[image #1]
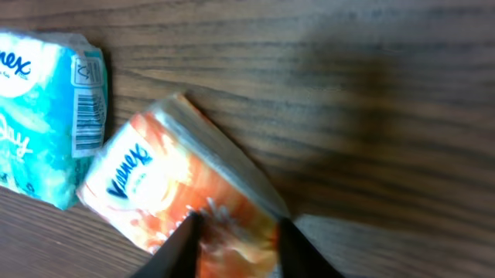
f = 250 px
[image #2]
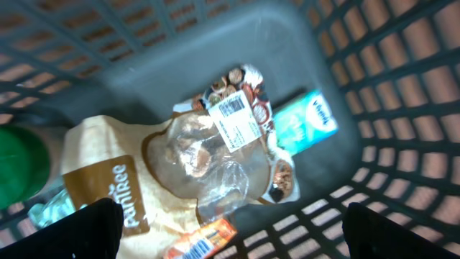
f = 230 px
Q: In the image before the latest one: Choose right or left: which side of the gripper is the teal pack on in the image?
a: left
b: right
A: a
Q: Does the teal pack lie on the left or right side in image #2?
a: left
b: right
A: b
